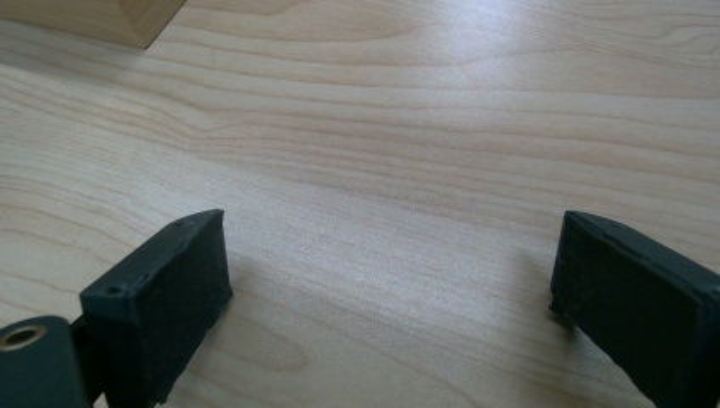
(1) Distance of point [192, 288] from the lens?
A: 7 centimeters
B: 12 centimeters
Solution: A: 7 centimeters
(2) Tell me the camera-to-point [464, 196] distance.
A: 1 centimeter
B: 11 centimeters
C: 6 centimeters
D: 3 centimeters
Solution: B: 11 centimeters
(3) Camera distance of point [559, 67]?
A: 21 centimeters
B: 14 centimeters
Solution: B: 14 centimeters
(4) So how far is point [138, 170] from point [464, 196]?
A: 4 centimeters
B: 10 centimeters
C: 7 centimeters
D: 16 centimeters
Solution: B: 10 centimeters
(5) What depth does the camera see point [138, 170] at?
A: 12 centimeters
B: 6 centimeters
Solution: A: 12 centimeters
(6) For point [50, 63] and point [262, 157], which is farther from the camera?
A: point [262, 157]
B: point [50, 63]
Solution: B: point [50, 63]
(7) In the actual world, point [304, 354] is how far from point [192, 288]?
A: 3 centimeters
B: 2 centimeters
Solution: A: 3 centimeters
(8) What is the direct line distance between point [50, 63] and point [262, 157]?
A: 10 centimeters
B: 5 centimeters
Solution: A: 10 centimeters
